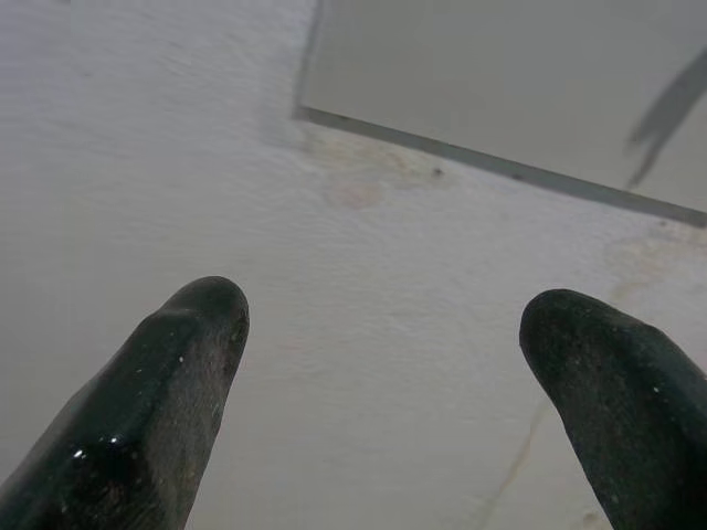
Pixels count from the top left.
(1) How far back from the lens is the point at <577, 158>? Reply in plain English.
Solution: Close to 0.273 metres.
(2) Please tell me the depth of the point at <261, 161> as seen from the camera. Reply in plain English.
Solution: Depth: 0.262 metres.
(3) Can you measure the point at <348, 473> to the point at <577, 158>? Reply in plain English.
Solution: That's roughly 0.338 metres.
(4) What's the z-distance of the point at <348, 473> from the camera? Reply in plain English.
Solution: It's 0.428 metres away.
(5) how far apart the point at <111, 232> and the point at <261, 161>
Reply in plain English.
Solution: roughly 0.107 metres
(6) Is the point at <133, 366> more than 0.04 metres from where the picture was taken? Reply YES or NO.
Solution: YES
